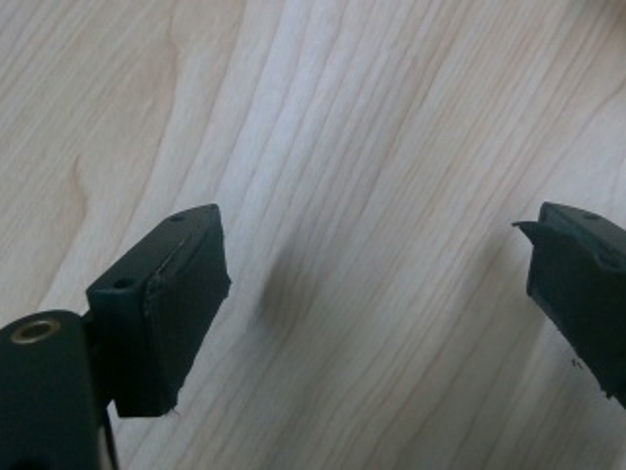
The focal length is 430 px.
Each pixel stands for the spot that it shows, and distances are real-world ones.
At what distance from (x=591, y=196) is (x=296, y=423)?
101 millimetres

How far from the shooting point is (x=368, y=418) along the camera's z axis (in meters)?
0.112

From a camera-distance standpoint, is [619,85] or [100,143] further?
[100,143]

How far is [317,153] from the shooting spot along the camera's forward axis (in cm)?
12.7

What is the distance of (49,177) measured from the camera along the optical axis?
138 millimetres

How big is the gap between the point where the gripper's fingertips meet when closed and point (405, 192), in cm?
1.7

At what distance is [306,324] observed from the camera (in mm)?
119

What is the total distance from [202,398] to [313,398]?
0.032 meters

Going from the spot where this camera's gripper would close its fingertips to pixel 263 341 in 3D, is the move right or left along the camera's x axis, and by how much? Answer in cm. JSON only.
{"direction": "left", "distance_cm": 3.3}

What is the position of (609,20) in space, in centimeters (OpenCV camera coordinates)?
(8.6, -6.3, 11.6)

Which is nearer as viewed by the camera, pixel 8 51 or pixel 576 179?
pixel 576 179

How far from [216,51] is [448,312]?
107 mm

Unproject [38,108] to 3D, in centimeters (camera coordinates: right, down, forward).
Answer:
(-8.8, -4.1, 14.4)

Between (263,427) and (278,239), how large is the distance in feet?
0.171

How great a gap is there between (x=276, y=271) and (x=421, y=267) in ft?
0.135

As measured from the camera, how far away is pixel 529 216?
0.111 meters

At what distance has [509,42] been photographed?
119 mm

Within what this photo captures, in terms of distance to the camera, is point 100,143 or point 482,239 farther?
point 100,143

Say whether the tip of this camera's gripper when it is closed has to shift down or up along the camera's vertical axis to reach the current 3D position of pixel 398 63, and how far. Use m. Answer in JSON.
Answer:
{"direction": "up", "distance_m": 0.053}

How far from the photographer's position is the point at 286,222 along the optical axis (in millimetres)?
125

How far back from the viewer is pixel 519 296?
0.359 ft

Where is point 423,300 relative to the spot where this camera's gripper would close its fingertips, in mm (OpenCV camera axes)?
(12, 16, 6)

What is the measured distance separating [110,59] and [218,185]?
57mm

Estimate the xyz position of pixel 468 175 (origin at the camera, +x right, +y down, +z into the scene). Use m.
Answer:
(0.043, -0.017, 0.114)

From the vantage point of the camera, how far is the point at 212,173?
13.1 centimetres
